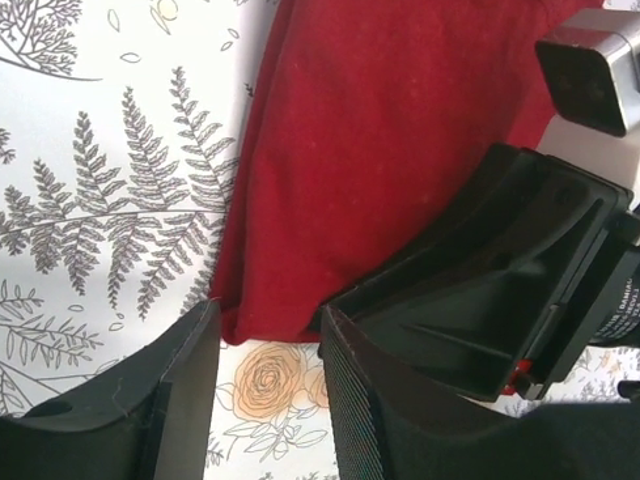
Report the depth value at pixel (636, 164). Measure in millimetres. Somewhere near 206 millimetres.
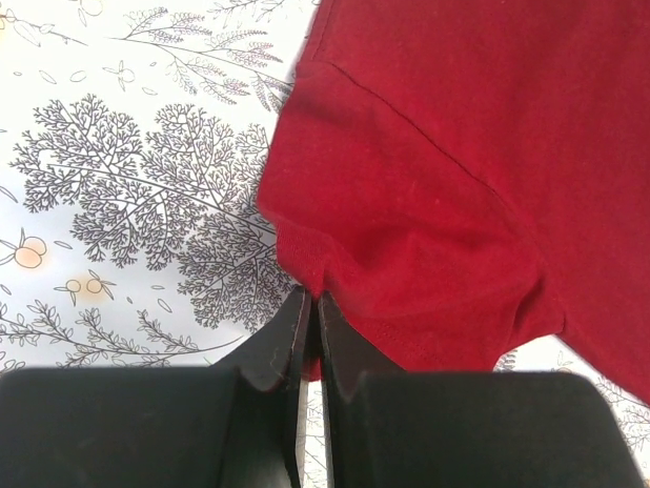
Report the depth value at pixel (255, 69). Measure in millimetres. Somewhere near 191 millimetres.
